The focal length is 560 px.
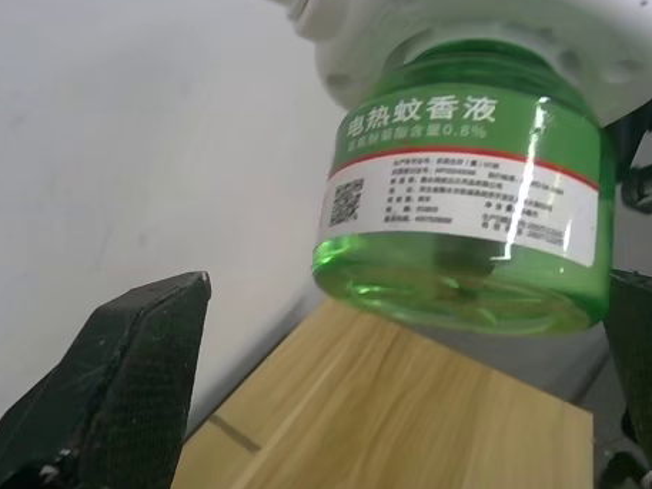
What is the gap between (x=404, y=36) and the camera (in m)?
0.082

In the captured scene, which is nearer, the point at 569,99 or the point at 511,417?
the point at 569,99

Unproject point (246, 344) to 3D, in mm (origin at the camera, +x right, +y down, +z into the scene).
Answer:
(-65, 80, 457)

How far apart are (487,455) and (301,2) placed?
460mm

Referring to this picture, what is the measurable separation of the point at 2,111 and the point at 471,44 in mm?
161

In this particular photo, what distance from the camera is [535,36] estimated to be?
75mm

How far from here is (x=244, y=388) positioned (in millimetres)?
461

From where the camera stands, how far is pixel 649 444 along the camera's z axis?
8.0 cm

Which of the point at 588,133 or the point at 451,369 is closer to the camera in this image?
the point at 588,133

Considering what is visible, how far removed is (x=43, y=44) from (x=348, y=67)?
13.8 centimetres

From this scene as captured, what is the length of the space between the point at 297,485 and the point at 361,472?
52mm

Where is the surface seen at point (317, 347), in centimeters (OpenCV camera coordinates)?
(-0.9, 9.6, 53.1)

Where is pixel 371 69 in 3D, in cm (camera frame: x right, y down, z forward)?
(0.7, -2.8, 9.1)

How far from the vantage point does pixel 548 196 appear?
70mm

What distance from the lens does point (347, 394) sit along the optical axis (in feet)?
1.593

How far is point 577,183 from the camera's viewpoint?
7.3 centimetres

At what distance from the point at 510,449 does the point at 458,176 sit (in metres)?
0.471

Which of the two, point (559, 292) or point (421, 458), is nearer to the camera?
point (559, 292)

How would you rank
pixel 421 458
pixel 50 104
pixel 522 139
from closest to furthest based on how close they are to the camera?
pixel 522 139 → pixel 50 104 → pixel 421 458

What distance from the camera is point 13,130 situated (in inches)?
7.38

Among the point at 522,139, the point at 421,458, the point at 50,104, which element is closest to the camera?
the point at 522,139

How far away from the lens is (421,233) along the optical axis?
0.228 feet

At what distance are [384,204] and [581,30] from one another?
3.5 centimetres
